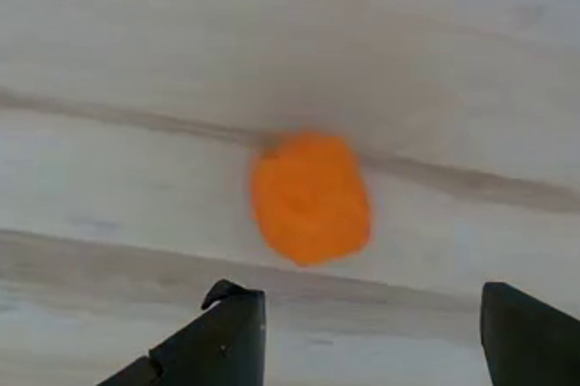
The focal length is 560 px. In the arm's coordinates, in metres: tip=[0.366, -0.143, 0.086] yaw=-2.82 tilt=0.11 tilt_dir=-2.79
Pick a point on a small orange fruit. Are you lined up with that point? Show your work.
Small orange fruit: pixel (310, 198)
Spot straight below the gripper: (328, 195)
Offset right in the image ≈ -0.005 m
Offset up in the image ≈ 0.000 m
Image right, in the arm's axes = (cos(yaw), sin(yaw)) = (cos(-2.82), sin(-2.82)) = (-0.949, -0.316)
Image up, in the arm's axes = (-sin(yaw), cos(yaw)) = (0.316, -0.949)
Move = offset right × image right + offset up × image up = -0.005 × (-0.949, -0.316) + 0.000 × (0.316, -0.949) = (0.005, 0.002) m
New position = tip + move = (0.366, -0.143) + (0.005, 0.002) = (0.371, -0.141) m
Length of the move = √(0.005² + 0.002²) = 0.005 m
Lined up (within 0.02 m)? 0.005 < 0.02, so yes
